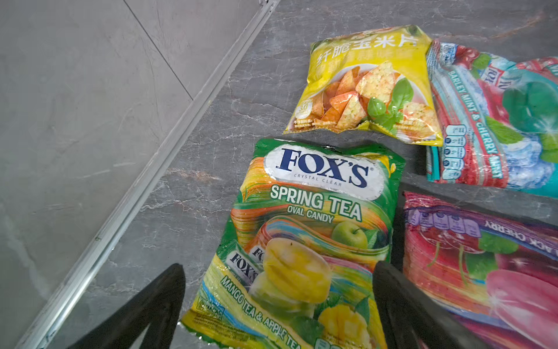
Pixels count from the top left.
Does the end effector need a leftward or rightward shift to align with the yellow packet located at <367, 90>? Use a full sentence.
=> Relative to my fingers, the yellow packet located at <367, 90> is on my right.
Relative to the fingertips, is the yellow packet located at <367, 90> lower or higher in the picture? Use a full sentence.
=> In the picture, the yellow packet located at <367, 90> appears higher than the fingertips.
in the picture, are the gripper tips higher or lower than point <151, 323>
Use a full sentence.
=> The gripper tips are higher in the picture.
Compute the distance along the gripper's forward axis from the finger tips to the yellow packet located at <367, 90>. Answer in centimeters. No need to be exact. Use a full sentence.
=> The remaining forward travel before the fingers are even with the yellow packet located at <367, 90> is 11cm.
